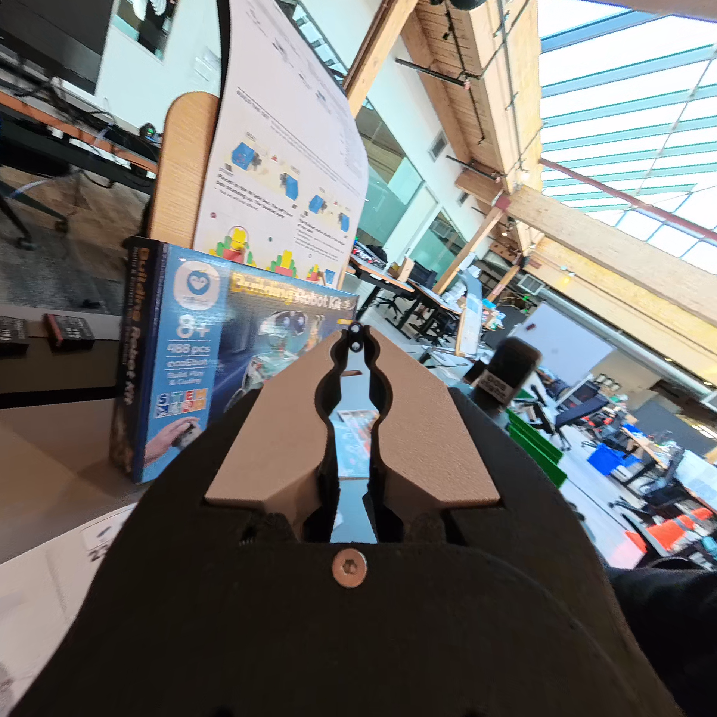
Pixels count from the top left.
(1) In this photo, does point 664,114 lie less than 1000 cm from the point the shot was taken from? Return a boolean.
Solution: True
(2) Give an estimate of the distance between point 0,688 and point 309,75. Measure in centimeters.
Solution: 65.8 cm
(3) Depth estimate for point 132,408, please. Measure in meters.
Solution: 0.271 m
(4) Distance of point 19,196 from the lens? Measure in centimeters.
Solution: 161.3 cm
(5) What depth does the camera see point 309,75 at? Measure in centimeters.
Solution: 42.6 cm
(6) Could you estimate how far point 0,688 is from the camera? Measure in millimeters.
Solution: 174 mm
